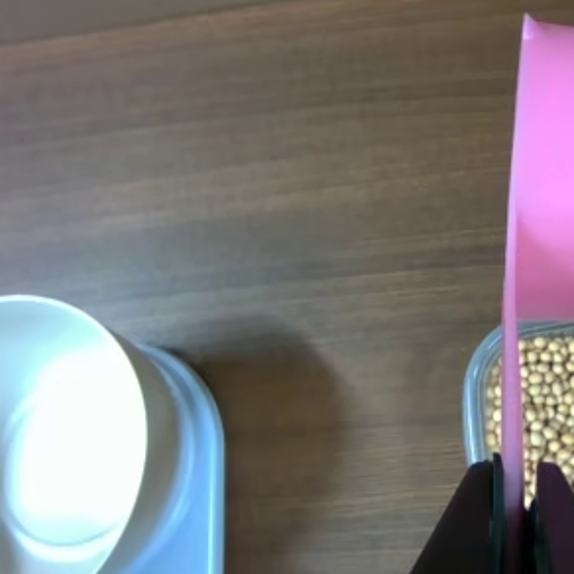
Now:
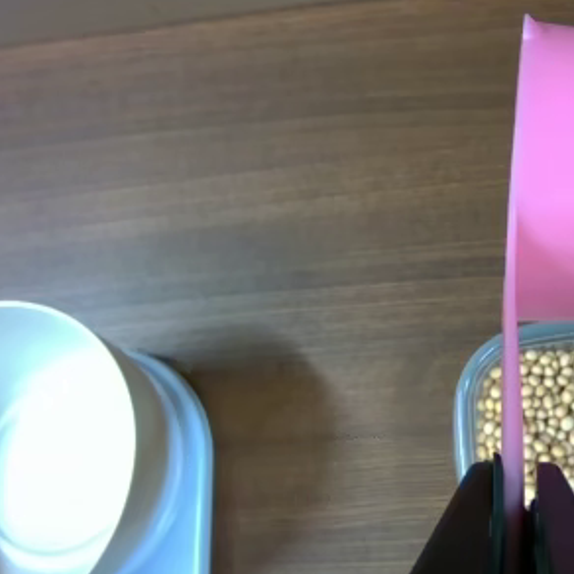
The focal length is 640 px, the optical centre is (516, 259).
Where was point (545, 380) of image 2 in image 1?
[554, 366]
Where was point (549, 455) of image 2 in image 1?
[559, 441]
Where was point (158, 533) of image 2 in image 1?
[172, 524]
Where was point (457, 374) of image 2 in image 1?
[465, 362]
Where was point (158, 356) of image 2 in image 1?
[168, 349]
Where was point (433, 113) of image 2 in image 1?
[437, 100]
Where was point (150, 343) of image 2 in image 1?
[160, 336]
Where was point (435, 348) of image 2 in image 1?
[443, 337]
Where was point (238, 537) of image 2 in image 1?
[251, 527]
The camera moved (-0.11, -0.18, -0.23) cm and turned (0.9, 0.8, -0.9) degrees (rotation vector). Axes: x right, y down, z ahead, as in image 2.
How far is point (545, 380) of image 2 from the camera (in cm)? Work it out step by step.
Same point in image 1: (554, 366)
Lens distortion: small
With the camera's turn undone = (554, 366) rotated by (-0.9, -0.8, 0.9) degrees = (543, 377)
Parallax in y = 377 − 380 = -3 px, too small to triangulate
Depth ≈ 35.4 cm
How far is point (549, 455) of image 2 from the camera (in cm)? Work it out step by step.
Same point in image 1: (559, 441)
Lens distortion: small
With the camera's turn undone = (559, 441) rotated by (-0.9, -0.8, 0.9) degrees = (547, 452)
Parallax in y = 452 − 455 = -3 px, too small to triangulate
Depth ≈ 33.2 cm
